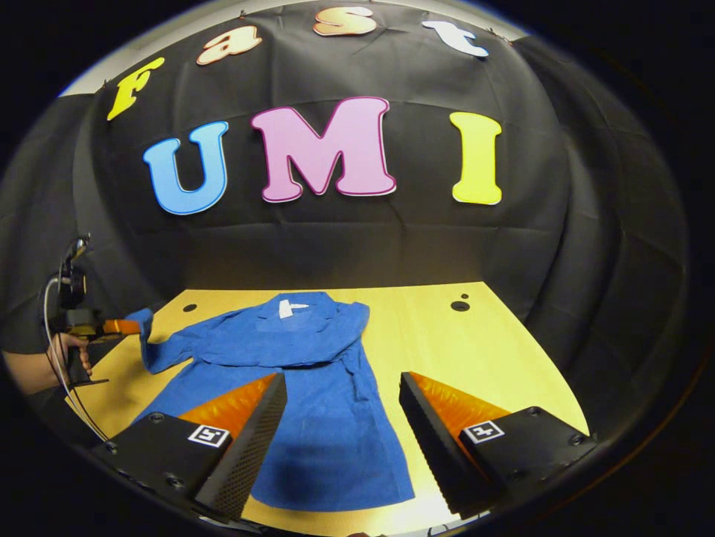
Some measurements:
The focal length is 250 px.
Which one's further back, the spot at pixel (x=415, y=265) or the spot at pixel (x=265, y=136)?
The spot at pixel (x=415, y=265).
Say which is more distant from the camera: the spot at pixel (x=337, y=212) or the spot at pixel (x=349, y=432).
The spot at pixel (x=337, y=212).
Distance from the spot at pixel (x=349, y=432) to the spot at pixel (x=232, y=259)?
65.3 cm.
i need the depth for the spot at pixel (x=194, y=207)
57.3 cm.
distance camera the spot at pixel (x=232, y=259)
69.2 cm.
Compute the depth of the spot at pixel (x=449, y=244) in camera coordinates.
66.3 cm.
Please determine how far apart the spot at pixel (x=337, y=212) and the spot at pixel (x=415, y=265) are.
28.8 cm.
